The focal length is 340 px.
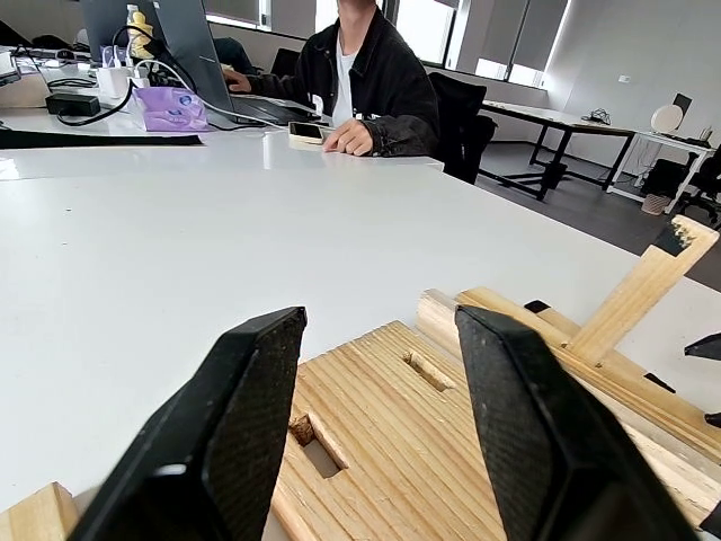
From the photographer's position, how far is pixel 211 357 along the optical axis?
0.068 meters

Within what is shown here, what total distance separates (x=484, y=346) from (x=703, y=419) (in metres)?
0.265

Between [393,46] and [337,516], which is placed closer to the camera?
[337,516]

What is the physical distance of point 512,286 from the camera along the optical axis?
0.391m

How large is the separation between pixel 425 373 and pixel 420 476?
7.7 centimetres

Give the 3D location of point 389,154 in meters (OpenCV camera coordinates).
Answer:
(0.049, -0.352, 0.878)

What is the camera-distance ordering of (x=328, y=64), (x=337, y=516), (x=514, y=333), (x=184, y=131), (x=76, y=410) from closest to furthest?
(x=514, y=333) < (x=337, y=516) < (x=76, y=410) < (x=184, y=131) < (x=328, y=64)

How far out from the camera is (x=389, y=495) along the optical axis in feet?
0.495

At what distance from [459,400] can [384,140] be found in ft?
2.542

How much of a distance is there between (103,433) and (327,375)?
125mm

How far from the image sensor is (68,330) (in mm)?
241

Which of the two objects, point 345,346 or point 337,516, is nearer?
point 337,516

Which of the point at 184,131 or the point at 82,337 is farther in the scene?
the point at 184,131

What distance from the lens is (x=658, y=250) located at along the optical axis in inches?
8.31

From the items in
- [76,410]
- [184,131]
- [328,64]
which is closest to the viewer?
[76,410]

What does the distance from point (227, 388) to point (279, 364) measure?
2.1 centimetres

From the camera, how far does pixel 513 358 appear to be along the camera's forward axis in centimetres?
6.6

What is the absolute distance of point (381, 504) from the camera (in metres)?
0.147

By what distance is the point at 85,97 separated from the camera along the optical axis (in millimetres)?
729

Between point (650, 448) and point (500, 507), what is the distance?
0.191 metres

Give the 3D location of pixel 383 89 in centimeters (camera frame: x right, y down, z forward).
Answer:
(3.8, -57.1, 96.6)

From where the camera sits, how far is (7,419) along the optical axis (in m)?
0.181

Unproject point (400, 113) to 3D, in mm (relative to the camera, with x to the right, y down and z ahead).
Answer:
(85, -499, 954)
